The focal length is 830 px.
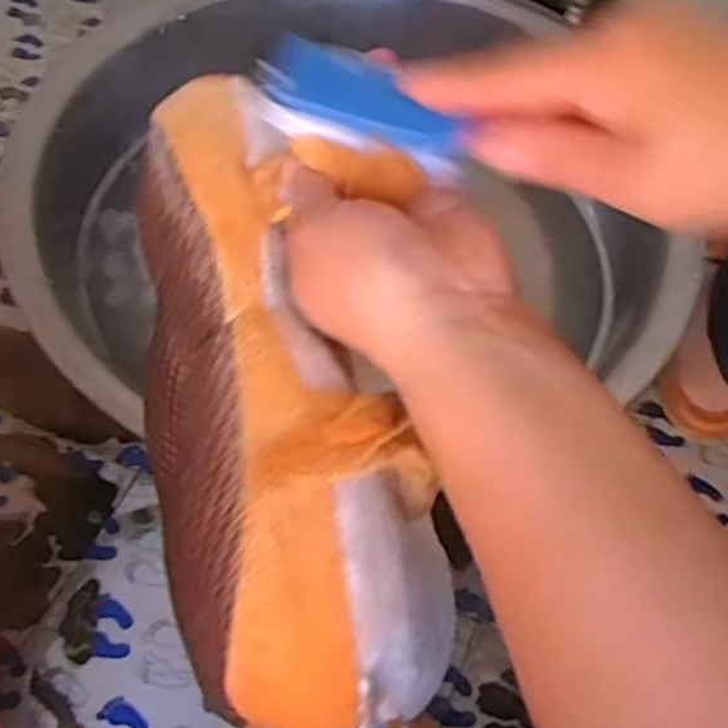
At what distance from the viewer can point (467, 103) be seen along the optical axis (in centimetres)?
29.1

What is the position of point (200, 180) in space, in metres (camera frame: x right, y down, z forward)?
(-0.063, -0.071, 0.322)

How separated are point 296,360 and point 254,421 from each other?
0.031 meters

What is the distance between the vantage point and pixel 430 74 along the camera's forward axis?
29.6cm

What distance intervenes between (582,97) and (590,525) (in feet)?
0.445

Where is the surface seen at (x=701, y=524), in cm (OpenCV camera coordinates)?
(10.0, 4.8, 24.6)

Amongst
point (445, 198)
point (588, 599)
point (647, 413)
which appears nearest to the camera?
point (588, 599)

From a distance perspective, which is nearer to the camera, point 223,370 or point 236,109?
point 223,370

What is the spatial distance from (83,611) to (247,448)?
17.21 inches

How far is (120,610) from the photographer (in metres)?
0.642

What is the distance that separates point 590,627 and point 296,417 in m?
0.116

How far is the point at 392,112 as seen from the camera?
0.303m

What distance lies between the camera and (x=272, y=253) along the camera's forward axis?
317 millimetres

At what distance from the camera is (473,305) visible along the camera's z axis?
0.273 m

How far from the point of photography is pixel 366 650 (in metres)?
0.276

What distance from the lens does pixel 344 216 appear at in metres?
0.282

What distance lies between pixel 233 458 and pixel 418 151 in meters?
0.131

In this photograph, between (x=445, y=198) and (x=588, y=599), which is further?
(x=445, y=198)

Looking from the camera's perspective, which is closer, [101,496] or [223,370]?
[223,370]

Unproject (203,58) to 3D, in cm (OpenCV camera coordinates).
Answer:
(-16.4, -31.2, 84.9)

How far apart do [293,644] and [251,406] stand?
7.9 centimetres

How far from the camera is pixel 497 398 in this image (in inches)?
9.99

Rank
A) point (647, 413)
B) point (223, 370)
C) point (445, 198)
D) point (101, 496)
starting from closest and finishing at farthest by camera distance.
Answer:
1. point (223, 370)
2. point (445, 198)
3. point (101, 496)
4. point (647, 413)
